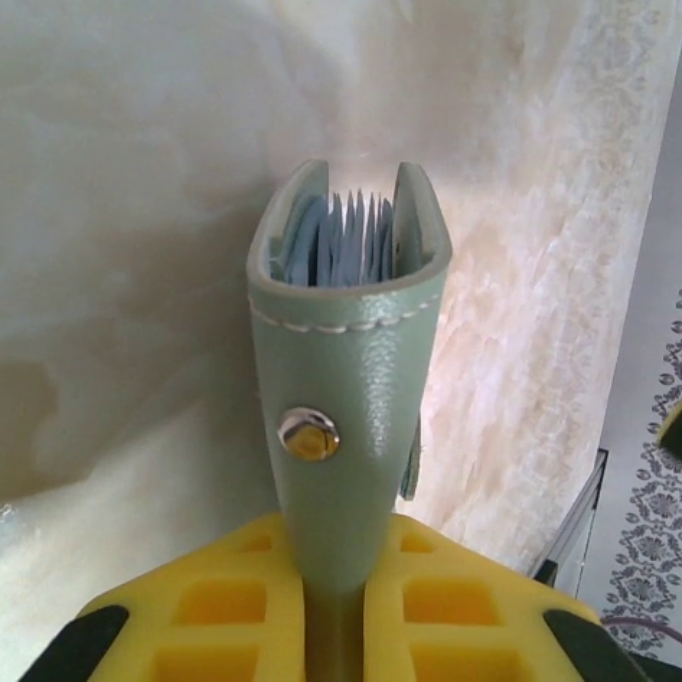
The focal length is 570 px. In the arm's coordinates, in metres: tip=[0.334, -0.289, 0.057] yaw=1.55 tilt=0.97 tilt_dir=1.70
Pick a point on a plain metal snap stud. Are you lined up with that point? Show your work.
Plain metal snap stud: pixel (309, 437)
Going straight down, the gripper lands at: (171, 470)
Offset right in the image ~ -0.021 m, ignoring height (the point only appears right of the landing spot because of the viewpoint)
Offset up in the image ~ 0.034 m
Image right, in the arm's axes = (cos(yaw), sin(yaw)) = (cos(1.55), sin(1.55)) = (0.021, 1.000)
Image up, in the arm's axes = (-sin(yaw), cos(yaw)) = (-1.000, 0.021)
Move = offset right * image right + offset up * image up = -0.021 * (0.021, 1.000) + 0.034 * (-1.000, 0.021) = (-0.034, -0.020) m
Goal = tip + move = (0.334, -0.289) + (-0.034, -0.020) = (0.300, -0.309) m
Length of the move = sqrt((-0.034)**2 + (-0.020)**2) = 0.039 m
Lined up (within 0.02 m)? 0.039 >= 0.02, so no
